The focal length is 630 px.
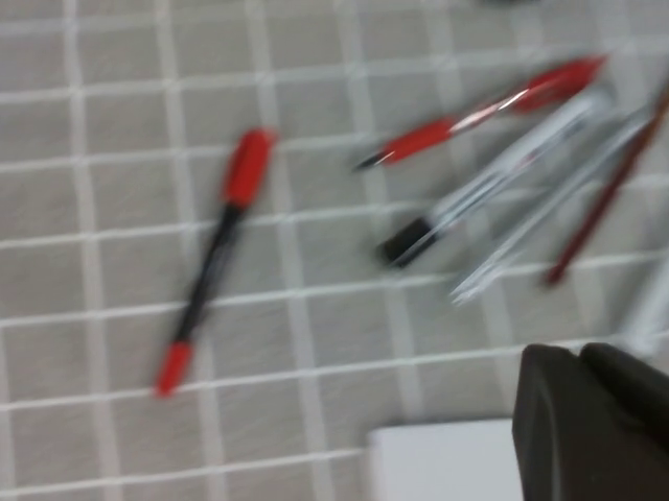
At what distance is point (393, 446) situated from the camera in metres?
0.30

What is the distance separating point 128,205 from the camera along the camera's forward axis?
318 mm

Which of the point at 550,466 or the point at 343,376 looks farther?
the point at 343,376

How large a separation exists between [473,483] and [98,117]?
0.26m

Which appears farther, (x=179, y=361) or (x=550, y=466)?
(x=179, y=361)

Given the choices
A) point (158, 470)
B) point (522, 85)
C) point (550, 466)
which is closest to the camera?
point (550, 466)

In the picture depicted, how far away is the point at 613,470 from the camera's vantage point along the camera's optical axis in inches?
2.78

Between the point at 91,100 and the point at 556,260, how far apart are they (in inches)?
9.84

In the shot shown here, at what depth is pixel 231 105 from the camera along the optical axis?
13.02 inches

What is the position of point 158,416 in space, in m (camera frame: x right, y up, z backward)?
(-0.080, -0.074, -0.299)

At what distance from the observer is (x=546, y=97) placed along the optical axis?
33.1 cm

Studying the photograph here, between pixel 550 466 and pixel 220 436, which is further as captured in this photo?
pixel 220 436

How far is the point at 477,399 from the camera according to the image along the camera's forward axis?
0.994 feet

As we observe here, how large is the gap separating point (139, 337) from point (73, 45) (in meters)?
0.16

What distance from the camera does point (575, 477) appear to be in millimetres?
70

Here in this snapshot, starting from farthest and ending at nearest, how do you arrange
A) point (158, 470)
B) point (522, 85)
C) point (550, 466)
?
point (522, 85)
point (158, 470)
point (550, 466)

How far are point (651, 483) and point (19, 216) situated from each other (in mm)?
314

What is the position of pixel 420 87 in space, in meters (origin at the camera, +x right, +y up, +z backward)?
(0.049, 0.092, -0.336)

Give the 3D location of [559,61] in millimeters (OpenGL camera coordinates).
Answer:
(124, 106, -341)

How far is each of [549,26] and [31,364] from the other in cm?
31.7

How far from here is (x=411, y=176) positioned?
1.066 ft

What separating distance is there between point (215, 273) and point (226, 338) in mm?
32

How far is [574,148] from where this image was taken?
330 millimetres
